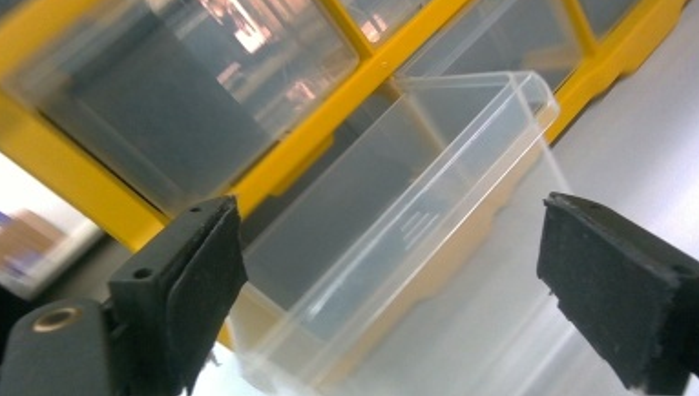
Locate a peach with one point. I can't tell, because I don't see any peach.
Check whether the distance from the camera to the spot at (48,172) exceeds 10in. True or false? false
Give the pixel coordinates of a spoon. I don't see the spoon anywhere in the frame.
